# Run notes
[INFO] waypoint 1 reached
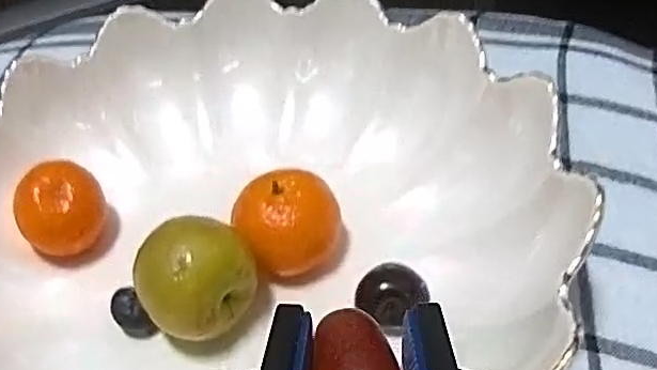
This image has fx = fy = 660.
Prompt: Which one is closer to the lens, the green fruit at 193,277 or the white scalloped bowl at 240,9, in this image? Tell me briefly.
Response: The green fruit, it seems.

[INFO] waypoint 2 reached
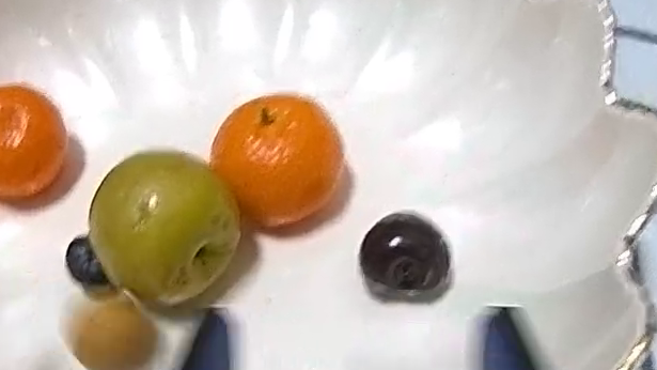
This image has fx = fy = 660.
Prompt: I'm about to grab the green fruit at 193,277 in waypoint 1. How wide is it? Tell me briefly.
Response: 2 inches wide.

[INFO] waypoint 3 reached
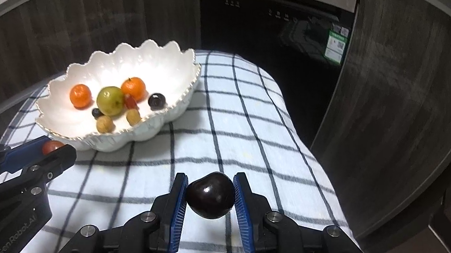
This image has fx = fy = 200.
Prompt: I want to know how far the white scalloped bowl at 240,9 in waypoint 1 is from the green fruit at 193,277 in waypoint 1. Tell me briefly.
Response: They're about 7 inches apart.

